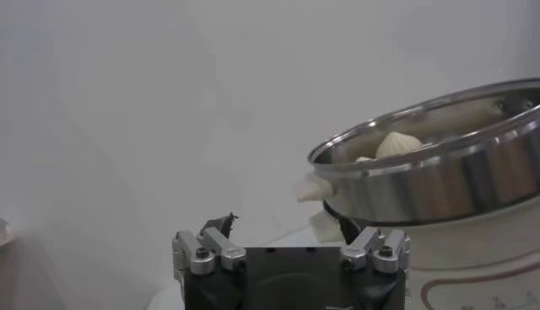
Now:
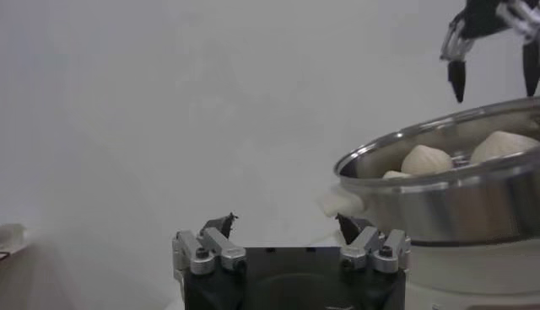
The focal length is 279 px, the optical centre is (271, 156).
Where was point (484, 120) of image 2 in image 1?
[452, 107]
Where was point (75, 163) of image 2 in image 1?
[55, 158]
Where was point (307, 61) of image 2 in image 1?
[287, 53]
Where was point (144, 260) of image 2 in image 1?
[129, 254]
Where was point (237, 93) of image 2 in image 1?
[218, 86]
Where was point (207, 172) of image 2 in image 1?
[189, 164]
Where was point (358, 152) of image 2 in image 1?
[333, 141]
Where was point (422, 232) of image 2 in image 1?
[387, 213]
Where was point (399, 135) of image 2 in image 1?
[372, 124]
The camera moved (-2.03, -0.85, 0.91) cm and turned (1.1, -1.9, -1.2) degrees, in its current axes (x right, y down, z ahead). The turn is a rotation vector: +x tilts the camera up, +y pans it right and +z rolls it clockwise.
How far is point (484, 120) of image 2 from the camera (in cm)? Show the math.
Same point in image 1: (452, 107)
Lens distortion: small
Without the rotation = (452, 107) rotated by (-1.1, 1.9, 1.2) degrees = (466, 115)
Disparity in x = 466 - 484 = -18 px
Pixels from centre = 466 - 271 = 195 px
Depth = (focal length · move right - pixels from centre · move ahead) / disparity = (279 · (-2.03) - 195 · 0.91) / (-18) = (-566.37 - 177.45) / (-18) = -743.82 / (-18) = 41.3 cm
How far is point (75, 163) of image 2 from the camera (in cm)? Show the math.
Same point in image 1: (55, 158)
Lens distortion: small
Without the rotation = (55, 158) rotated by (-1.1, 1.9, 1.2) degrees = (69, 159)
Disparity in x = 69 - 75 = -6 px, too small to triangulate
Depth by eye ≈ 59.1 cm
